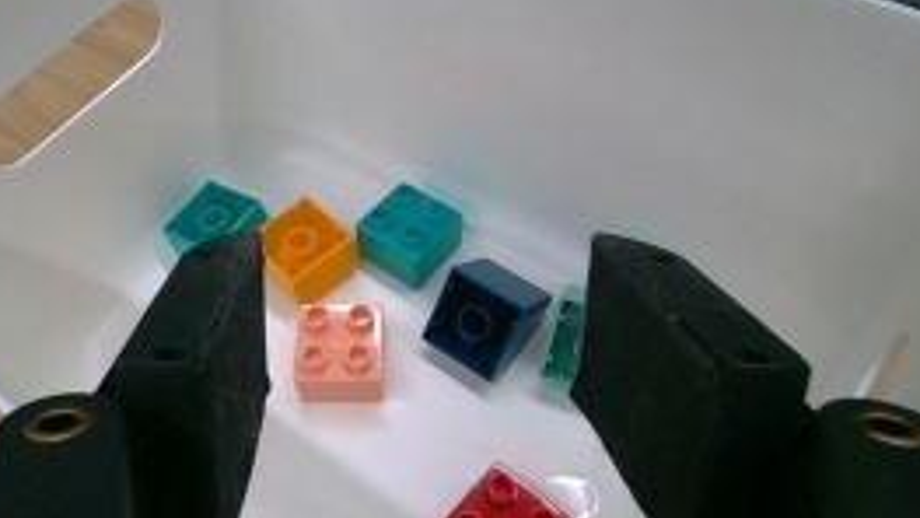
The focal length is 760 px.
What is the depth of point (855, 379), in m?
0.191
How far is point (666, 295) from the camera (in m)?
0.085
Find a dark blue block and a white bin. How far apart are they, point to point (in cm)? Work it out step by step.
Dark blue block: pixel (491, 306), depth ≈ 27.2 cm
White bin: pixel (442, 33), depth ≈ 26.1 cm
Gap in the image plane ≈ 9.6 cm
Depth gap = 27.2 − 26.1 = 1.1 cm
Straight-line distance = √(gap in the image plane² + depth gap²) = √(9.6² + 1.1²) = 9.7 cm
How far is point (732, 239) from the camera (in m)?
0.242
